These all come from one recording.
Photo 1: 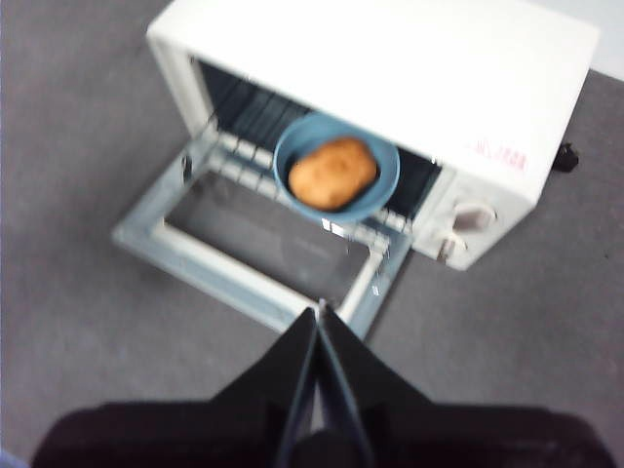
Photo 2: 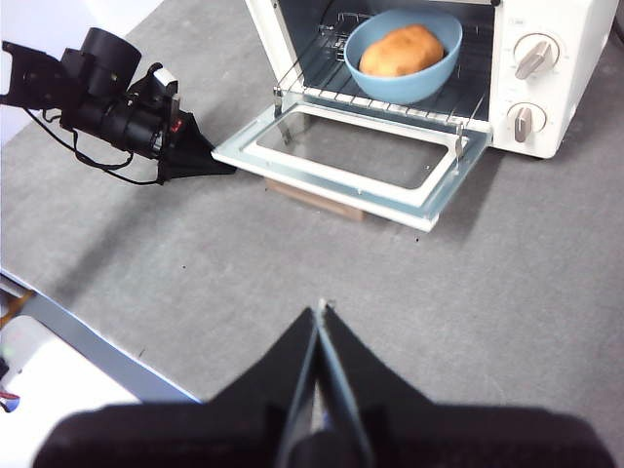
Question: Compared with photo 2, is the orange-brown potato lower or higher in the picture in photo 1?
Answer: Lower.

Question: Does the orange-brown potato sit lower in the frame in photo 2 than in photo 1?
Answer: No.

